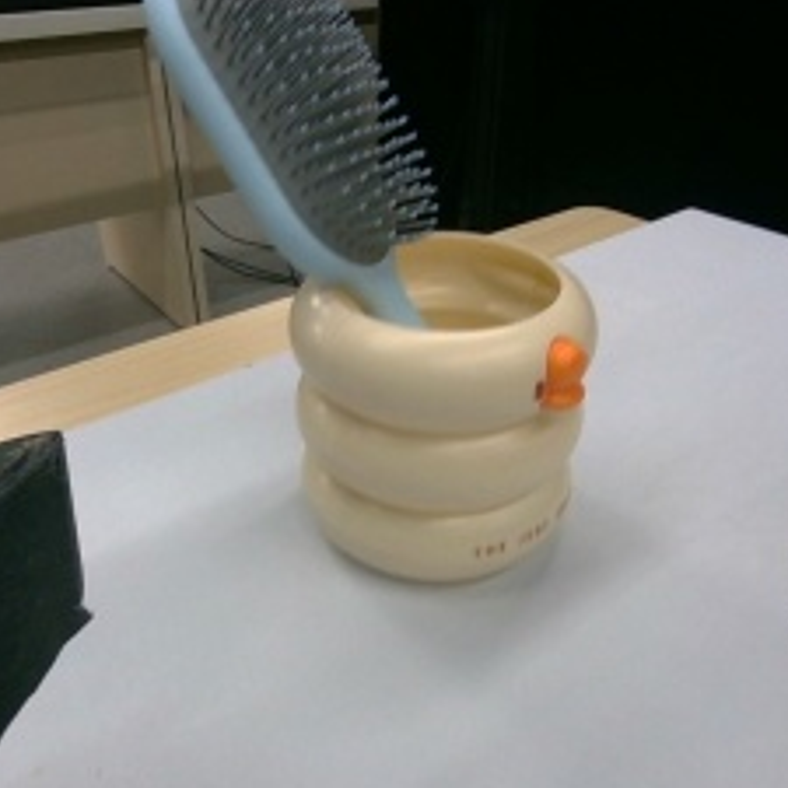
Teleop here, how wide is the ringed cup so I can set the jaws, in inches? Answer in a sentence.
I'd say 3.7 inches.
Range to the hairbrush, in inches? Tell me briefly.
Approximately 8.6 inches.
Looking at this photo, what's the depth of the ringed cup, in inches? Tell me briefly.
Estimated at 8.9 inches.
